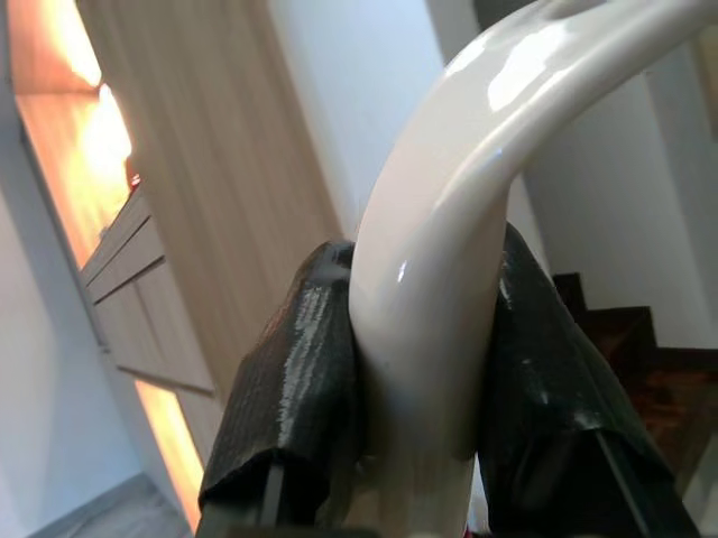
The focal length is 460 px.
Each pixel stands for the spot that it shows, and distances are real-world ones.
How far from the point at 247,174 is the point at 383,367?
95.3 centimetres

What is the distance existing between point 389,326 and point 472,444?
27mm

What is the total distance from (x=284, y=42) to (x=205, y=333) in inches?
24.76

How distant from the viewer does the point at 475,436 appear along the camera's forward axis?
70 millimetres

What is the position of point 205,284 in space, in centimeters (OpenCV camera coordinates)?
(-31.5, 4.3, 92.1)

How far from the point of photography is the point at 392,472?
0.233 ft

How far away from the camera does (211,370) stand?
0.93 meters

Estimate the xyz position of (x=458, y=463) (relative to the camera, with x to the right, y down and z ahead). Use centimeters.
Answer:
(1.5, 3.2, 7.2)

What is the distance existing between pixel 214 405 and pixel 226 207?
16.33 inches

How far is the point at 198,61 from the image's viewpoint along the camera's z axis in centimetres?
90.6

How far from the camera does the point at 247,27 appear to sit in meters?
0.95

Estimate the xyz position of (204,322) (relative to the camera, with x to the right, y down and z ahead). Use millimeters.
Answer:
(-317, 121, 920)

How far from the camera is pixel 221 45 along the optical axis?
0.93 m

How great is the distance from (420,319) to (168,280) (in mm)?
956

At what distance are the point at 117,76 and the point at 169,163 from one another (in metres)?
0.18

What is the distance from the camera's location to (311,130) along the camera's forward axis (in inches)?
39.98

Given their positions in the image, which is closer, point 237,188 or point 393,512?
point 393,512

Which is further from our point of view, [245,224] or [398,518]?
[245,224]

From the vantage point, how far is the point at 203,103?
35.99 inches

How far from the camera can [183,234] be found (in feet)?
2.93

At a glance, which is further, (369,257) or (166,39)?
(166,39)
